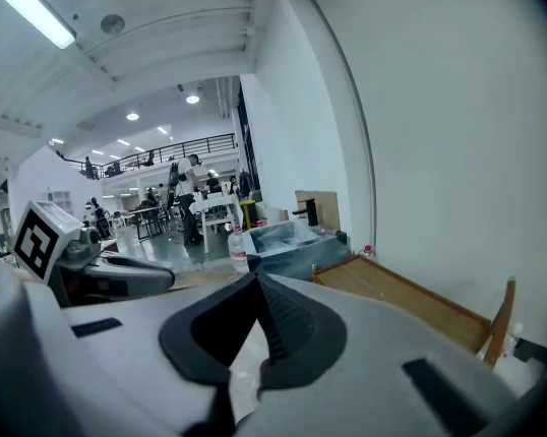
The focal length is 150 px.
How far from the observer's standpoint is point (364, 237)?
803 millimetres

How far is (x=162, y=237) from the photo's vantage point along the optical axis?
3.33 m

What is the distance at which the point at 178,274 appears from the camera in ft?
5.60

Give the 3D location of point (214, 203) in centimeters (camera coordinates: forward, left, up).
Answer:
(196.7, 81.0, 19.1)

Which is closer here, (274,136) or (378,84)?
(378,84)

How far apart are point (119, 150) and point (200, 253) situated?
6.46 metres

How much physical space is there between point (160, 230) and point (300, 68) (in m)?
4.73

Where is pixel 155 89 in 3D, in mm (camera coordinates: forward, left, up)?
(1196, 1522, 1639)

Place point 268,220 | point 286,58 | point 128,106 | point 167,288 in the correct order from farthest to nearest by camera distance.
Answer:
point 128,106 > point 268,220 > point 286,58 > point 167,288

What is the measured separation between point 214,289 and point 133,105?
7594 mm

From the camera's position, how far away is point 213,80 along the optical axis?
4055 millimetres

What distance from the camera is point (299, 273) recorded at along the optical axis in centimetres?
73.8

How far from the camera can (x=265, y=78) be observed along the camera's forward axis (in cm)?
129.4

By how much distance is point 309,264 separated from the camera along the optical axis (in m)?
0.74

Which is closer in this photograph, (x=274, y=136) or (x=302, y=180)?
(x=302, y=180)

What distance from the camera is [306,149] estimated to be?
3.353 feet

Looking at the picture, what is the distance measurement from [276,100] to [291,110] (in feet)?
1.24

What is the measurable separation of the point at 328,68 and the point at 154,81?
217.7cm

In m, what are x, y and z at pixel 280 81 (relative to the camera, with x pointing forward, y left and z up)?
(1.034, -0.088, 1.199)

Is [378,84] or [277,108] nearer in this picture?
[378,84]

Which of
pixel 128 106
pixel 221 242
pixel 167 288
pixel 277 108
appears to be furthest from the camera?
pixel 128 106

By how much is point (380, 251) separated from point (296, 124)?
41.13 inches

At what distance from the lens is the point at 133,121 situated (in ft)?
12.30
